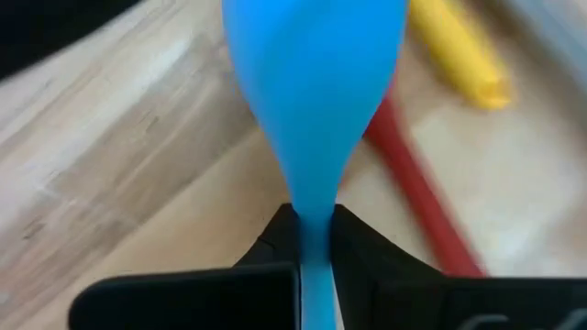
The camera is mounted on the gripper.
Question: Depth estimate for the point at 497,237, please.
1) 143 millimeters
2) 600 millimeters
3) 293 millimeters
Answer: 1

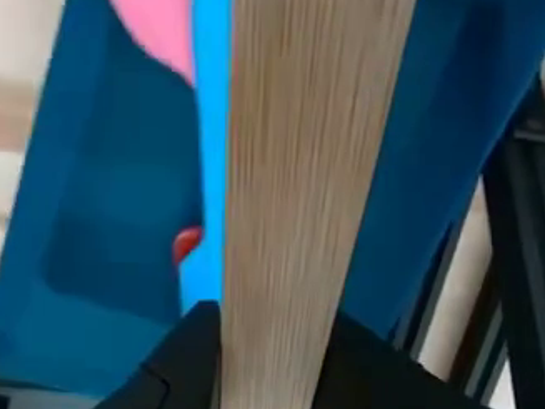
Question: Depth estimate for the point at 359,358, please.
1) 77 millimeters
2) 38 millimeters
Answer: 1

